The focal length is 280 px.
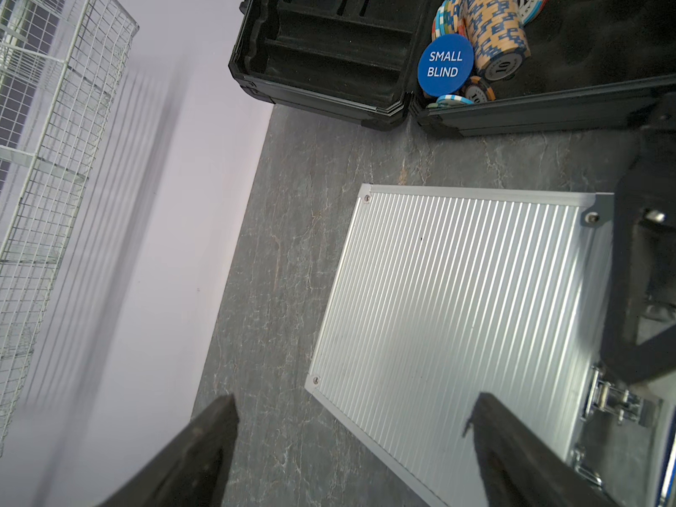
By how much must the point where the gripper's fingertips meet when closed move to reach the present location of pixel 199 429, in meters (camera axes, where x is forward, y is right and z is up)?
(-0.018, -0.041, 0.005)

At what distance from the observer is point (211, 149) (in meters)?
0.612

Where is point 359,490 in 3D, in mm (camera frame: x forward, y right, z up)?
(293, 23, -227)

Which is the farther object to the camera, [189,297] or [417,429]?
[189,297]

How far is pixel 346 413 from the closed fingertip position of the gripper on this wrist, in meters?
0.251

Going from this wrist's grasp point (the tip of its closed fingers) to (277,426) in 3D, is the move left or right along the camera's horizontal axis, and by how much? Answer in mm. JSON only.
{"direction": "left", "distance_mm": 88}

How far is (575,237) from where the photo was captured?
193mm

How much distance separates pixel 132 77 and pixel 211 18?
0.201 m

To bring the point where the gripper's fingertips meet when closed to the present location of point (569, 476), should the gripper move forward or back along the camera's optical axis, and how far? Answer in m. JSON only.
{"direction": "back", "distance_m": 0.036}

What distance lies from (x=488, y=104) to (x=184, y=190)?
56.5 centimetres

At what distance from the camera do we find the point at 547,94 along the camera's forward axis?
7.90 inches

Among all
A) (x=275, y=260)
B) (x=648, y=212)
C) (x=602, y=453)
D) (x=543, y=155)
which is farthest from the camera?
(x=275, y=260)

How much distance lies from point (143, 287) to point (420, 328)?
539 mm

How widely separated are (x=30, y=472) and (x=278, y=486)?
1.465 ft

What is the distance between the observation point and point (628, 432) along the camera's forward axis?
0.555 feet

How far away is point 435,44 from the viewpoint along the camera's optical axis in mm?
253

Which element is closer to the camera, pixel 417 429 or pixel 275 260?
pixel 417 429

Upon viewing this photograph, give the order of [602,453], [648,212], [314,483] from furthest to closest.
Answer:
[314,483]
[602,453]
[648,212]

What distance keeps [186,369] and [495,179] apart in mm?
663

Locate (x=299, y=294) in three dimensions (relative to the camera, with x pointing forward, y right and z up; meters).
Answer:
(0.432, -0.056, -0.057)

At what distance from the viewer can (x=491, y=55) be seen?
0.734 feet

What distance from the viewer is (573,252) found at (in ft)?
0.629

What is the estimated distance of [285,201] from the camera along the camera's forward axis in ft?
1.707

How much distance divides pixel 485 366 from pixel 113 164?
639 mm

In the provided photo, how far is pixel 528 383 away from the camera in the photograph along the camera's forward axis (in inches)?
7.75

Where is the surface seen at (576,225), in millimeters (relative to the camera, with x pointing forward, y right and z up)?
(194, 169, 19)
